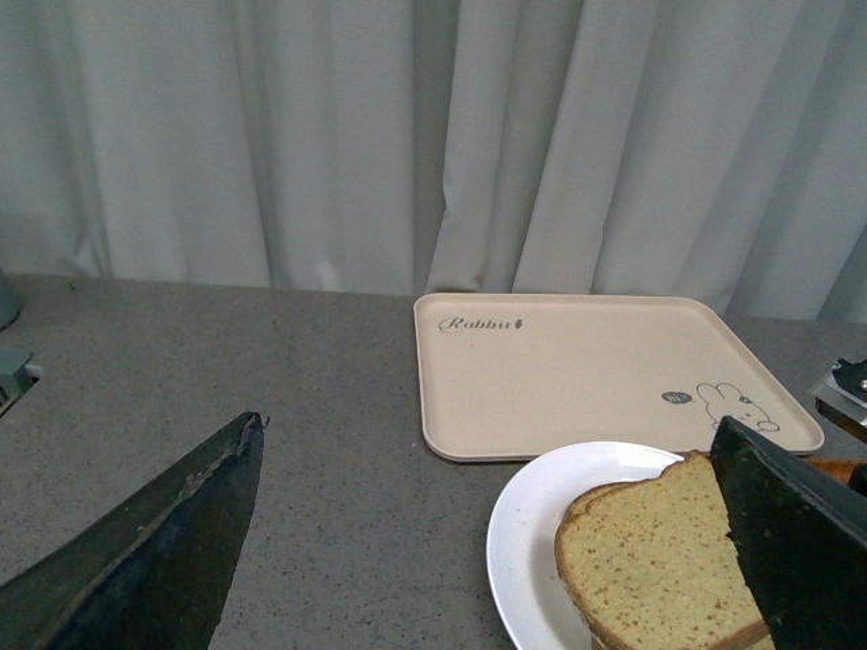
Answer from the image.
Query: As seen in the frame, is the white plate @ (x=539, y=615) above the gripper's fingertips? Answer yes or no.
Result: no
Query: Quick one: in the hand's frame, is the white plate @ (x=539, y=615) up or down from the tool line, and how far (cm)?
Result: 25.2cm down
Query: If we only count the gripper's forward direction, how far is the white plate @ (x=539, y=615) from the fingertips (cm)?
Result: 12.2cm
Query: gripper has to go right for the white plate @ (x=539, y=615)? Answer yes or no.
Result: yes
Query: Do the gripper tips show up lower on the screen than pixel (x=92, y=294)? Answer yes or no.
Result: yes
